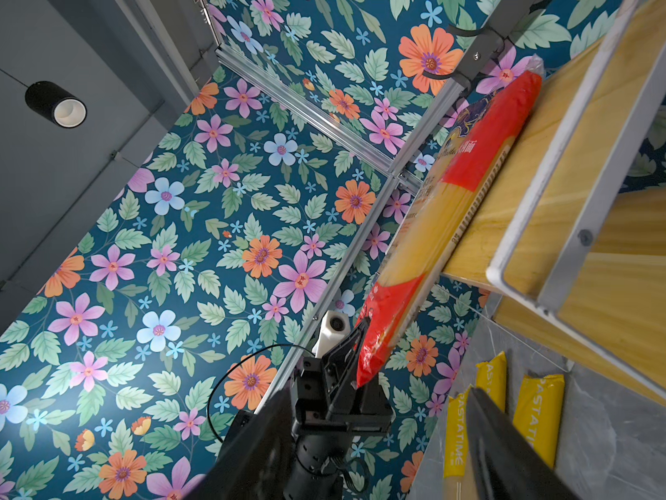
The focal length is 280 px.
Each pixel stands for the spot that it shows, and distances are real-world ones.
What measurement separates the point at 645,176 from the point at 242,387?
893mm

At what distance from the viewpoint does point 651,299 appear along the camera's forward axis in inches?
8.30

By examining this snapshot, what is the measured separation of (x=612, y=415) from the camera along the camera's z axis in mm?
328

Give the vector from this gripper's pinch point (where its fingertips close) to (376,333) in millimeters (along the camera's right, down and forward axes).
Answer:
(27, 21, 154)

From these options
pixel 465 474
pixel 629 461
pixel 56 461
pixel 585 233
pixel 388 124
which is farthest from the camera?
pixel 56 461

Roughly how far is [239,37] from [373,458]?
3.436 ft

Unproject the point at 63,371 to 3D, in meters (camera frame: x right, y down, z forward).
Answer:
(-0.572, 0.243, 0.716)

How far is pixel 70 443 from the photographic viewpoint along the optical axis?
2.292 ft

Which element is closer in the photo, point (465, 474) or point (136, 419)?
point (465, 474)

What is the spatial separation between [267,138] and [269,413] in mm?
802

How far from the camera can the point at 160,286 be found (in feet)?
2.457

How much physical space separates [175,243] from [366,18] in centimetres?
63.8

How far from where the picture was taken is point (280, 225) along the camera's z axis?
2.558 ft

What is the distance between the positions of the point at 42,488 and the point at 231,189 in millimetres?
685

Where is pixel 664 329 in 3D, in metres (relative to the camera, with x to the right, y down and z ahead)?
(0.275, 0.063, 0.194)

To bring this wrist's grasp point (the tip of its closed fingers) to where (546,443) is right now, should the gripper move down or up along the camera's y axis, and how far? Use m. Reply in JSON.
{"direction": "down", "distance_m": 0.222}

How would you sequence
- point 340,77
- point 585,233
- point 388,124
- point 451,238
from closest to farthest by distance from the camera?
1. point 585,233
2. point 451,238
3. point 340,77
4. point 388,124

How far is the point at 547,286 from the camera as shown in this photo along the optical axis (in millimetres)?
118

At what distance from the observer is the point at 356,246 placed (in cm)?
75.5

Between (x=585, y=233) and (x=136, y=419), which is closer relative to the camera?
(x=585, y=233)

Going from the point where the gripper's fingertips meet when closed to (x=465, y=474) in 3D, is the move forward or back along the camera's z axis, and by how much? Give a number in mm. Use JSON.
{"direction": "back", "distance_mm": 35}

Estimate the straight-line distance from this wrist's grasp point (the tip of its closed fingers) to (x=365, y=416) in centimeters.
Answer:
20.8

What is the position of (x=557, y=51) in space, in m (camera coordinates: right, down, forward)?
(0.291, -0.241, 0.315)

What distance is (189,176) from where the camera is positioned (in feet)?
2.563

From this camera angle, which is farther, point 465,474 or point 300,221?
point 300,221

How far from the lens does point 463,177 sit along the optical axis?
0.236m

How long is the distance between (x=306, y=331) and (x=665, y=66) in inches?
27.78
